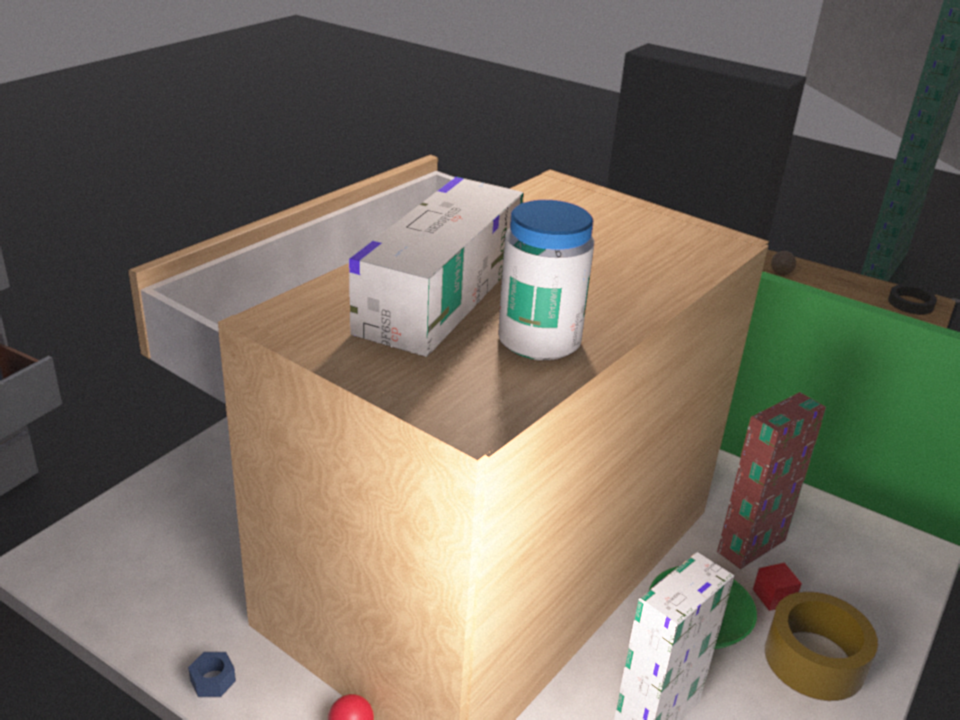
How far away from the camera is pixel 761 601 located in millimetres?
1081

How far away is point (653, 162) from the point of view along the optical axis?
3219mm

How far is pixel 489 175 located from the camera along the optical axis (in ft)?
14.78

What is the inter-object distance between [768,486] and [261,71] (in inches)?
205.34

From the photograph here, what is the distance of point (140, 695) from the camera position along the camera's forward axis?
948mm

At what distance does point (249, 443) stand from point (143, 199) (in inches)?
137.61

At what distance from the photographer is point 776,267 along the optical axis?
2242 millimetres

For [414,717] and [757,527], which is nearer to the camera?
[414,717]

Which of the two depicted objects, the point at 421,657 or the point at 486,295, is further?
the point at 486,295

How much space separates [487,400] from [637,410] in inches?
7.79

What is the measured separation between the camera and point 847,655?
1.02 m

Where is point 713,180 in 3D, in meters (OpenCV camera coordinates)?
(0.755, -0.580, 3.126)

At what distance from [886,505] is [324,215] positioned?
911 mm

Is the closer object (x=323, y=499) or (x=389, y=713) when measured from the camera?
(x=323, y=499)

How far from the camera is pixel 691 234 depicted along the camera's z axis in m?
1.02

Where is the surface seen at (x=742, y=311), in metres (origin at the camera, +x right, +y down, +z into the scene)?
(0.277, -0.051, 1.022)

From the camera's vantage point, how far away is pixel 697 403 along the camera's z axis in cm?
101.6
